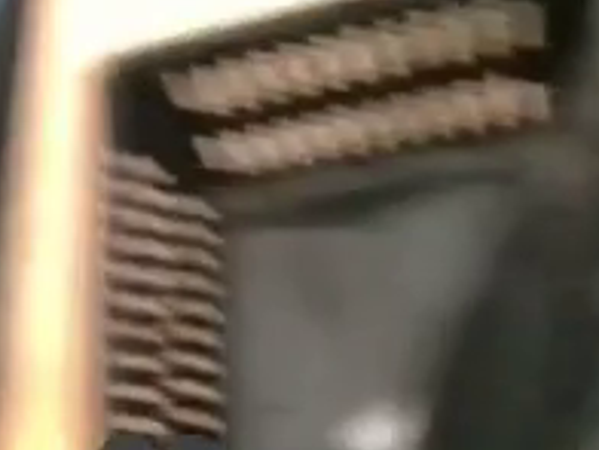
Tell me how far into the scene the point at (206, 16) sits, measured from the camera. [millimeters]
291 mm.

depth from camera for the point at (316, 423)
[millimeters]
232 mm.

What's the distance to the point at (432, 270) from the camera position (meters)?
0.241 m.

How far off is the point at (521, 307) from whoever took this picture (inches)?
8.8 in.

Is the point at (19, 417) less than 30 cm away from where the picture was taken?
Yes.

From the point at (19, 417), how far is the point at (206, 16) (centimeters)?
12.6 cm.

